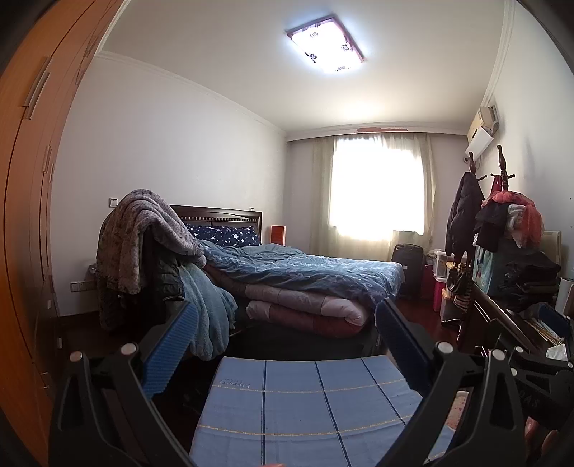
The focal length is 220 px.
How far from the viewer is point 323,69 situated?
171.7 centimetres

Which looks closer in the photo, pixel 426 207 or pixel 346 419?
pixel 346 419

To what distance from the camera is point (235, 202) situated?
2981 mm

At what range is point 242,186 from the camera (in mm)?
3062

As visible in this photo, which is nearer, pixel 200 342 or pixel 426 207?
pixel 200 342

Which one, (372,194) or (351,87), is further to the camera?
(372,194)

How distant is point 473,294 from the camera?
1.139 metres

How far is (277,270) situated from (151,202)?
2.082 ft

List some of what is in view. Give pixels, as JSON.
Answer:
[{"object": "wooden wardrobe", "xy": [25, 216]}]

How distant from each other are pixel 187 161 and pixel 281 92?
57.49 inches

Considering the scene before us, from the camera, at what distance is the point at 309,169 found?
3723 millimetres

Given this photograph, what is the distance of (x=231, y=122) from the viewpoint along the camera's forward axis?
2704 mm

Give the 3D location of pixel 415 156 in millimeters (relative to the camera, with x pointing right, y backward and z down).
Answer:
(1950, -2802, -1257)

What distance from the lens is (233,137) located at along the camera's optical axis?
2.779 m

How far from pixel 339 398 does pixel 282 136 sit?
4.065 metres

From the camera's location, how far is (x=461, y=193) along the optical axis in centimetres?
143.8

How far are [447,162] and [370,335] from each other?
3135 mm

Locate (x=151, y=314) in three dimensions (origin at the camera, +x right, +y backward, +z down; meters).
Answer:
(-0.505, -0.667, 0.280)
